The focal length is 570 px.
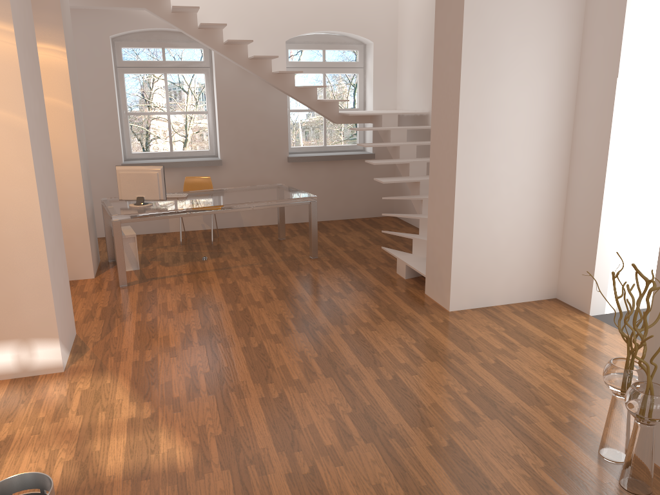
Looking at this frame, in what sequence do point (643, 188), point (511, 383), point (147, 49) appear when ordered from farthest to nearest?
point (147, 49) > point (643, 188) > point (511, 383)

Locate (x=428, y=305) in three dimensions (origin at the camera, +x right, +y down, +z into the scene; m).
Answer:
(0.90, 0.54, 5.25)

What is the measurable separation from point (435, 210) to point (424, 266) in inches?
31.5

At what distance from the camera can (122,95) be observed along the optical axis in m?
7.82

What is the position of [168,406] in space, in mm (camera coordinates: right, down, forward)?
(-1019, 1003, 3608)

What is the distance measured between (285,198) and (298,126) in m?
4.25

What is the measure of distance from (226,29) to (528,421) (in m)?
6.38

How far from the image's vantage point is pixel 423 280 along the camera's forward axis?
5970 millimetres

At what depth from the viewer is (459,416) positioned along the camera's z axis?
3.47 m

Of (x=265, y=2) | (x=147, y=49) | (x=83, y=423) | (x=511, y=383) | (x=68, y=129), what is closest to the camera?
(x=83, y=423)

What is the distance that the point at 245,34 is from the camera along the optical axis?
7.77m

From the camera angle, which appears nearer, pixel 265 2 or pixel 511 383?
pixel 511 383

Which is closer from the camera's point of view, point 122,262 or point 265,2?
point 122,262

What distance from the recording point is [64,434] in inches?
131

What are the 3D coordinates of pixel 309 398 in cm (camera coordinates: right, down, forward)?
(-13, 97, 368)

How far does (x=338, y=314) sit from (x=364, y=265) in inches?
59.6

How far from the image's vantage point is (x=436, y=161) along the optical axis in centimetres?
511

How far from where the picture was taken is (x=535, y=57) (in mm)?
4725

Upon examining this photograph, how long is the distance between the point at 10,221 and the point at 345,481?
2683 millimetres

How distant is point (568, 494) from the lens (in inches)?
110

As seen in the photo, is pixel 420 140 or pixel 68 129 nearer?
pixel 68 129

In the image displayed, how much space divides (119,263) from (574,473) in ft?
14.8

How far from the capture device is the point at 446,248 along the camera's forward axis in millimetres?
5068
